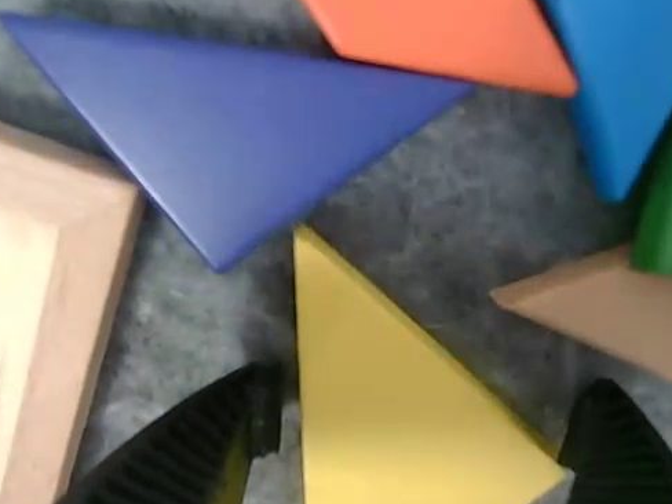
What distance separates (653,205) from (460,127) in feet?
0.103

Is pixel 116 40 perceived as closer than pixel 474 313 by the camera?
Yes

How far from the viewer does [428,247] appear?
0.108 meters

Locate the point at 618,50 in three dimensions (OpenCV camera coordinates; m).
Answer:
(0.039, -0.028, 0.089)

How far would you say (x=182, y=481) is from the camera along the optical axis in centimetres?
8.9

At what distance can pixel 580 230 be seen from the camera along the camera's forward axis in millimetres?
107

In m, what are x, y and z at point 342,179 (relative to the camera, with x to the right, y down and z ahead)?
(0.001, -0.011, 0.096)

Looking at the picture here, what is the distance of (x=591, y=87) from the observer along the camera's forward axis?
9.0 cm

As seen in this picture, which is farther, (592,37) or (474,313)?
(474,313)

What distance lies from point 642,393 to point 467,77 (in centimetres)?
7.0

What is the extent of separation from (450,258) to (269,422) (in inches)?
1.71

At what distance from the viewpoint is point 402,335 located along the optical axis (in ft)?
0.352

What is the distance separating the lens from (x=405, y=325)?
0.351 feet

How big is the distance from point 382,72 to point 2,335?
81 millimetres

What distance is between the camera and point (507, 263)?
0.109 meters

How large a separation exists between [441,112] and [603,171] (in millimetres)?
27

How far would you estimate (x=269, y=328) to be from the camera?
11.3cm

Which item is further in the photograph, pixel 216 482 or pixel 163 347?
pixel 163 347

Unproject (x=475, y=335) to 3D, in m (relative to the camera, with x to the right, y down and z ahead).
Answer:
(0.026, 0.015, 0.114)

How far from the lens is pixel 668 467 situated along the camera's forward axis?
0.092 m

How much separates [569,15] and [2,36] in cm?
8.4
